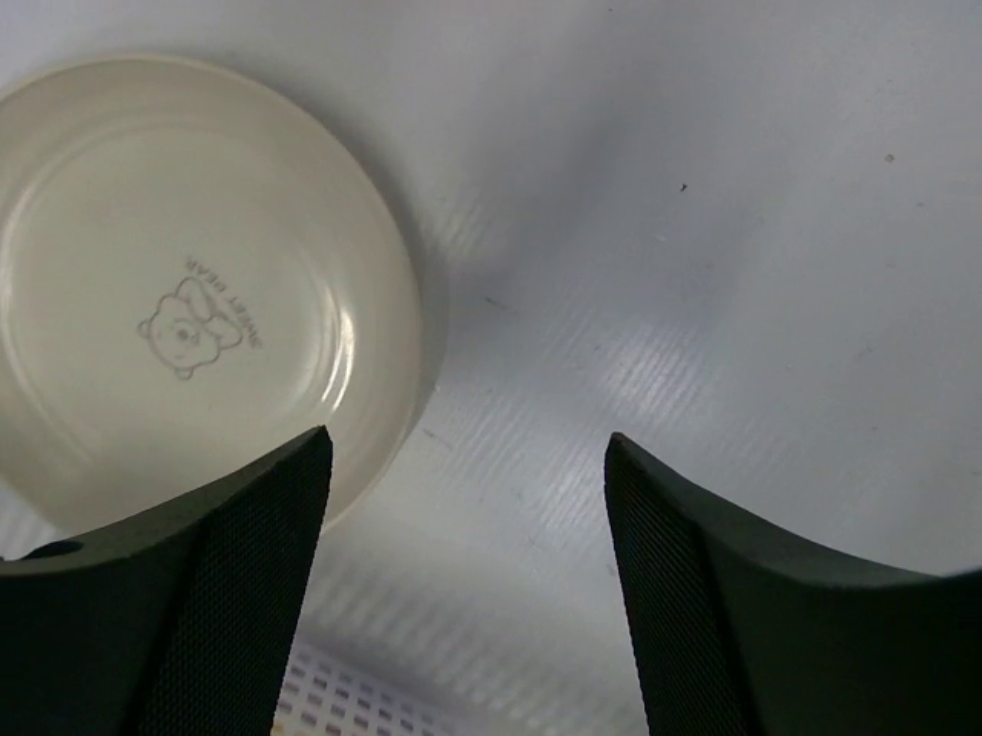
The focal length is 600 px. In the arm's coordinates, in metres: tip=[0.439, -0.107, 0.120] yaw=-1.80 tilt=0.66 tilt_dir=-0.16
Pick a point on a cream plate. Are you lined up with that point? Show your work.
Cream plate: pixel (209, 295)
Spot straight below the gripper: (491, 359)
Error right in the picture ≈ -0.117 m
Error up in the picture ≈ 0.026 m
Picture right, in the arm's axes = (cos(yaw), sin(yaw)) = (cos(-1.80), sin(-1.80)) = (-0.227, -0.974)
Picture up, in the arm's axes = (-sin(yaw), cos(yaw)) = (0.974, -0.227)
Move = error right × picture right + error up × picture up = -0.117 × (-0.227, -0.974) + 0.026 × (0.974, -0.227) = (0.052, 0.108) m
Target = tip + move = (0.439, -0.107) + (0.052, 0.108) = (0.491, 0.001) m
Length of the move = √(0.052² + 0.108²) = 0.120 m
Lined up (within 0.02 m)? 0.120 ≥ 0.02, so no
